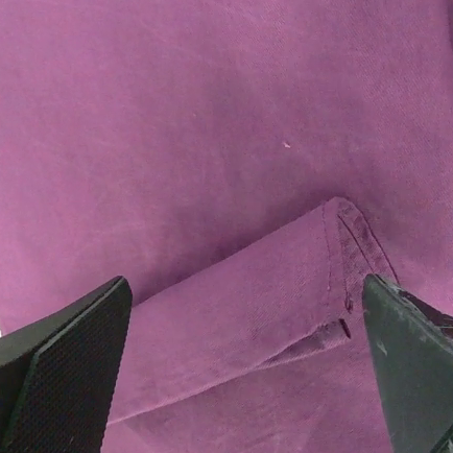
Q: How far ahead of your fingertips is the cloth at (151, 112), counting only the way the gripper faces? Answer in centimeters. Round it. Reply in plain English.
A: Counting only the direction the gripper points, the cloth at (151, 112) is ahead of the jaw tips by 8 centimeters.
Q: Is the cloth at (151, 112) within 2 centimeters of the gripper's line of approach?
A: no
